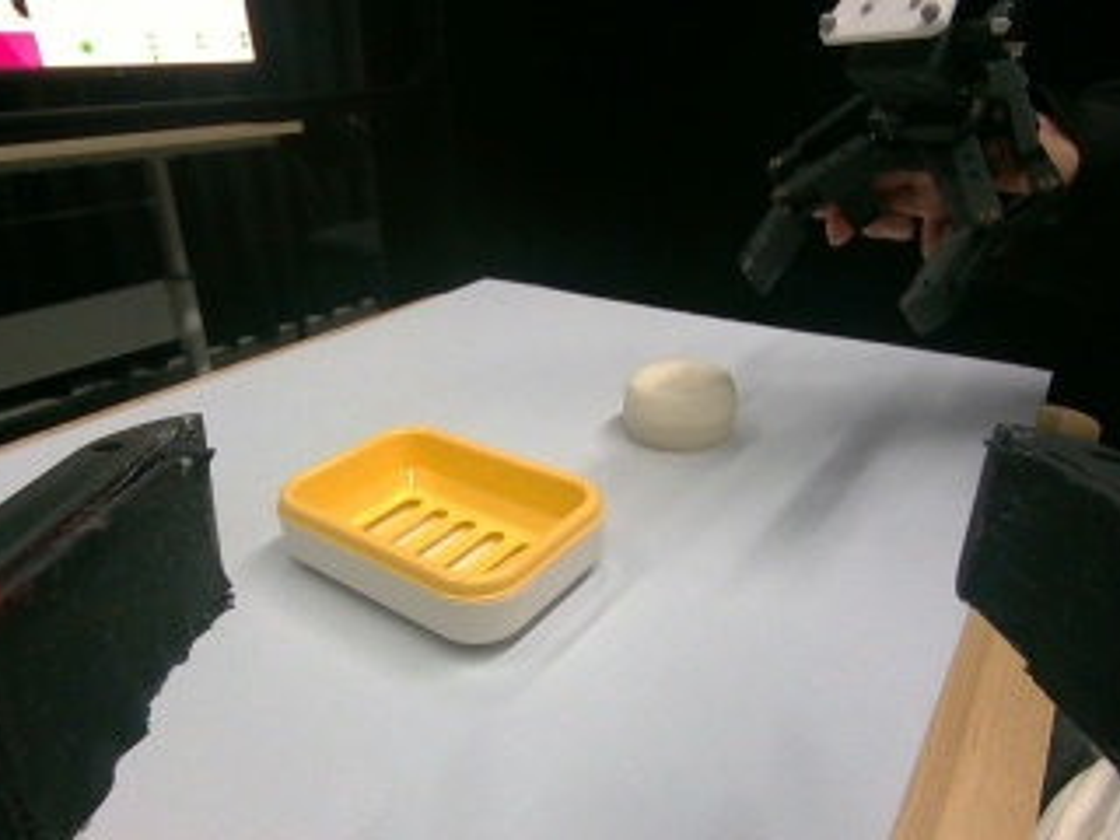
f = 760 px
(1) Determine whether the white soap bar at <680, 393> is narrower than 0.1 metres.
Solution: Yes.
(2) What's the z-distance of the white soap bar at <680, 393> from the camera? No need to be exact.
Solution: I'd say 0.43 metres.
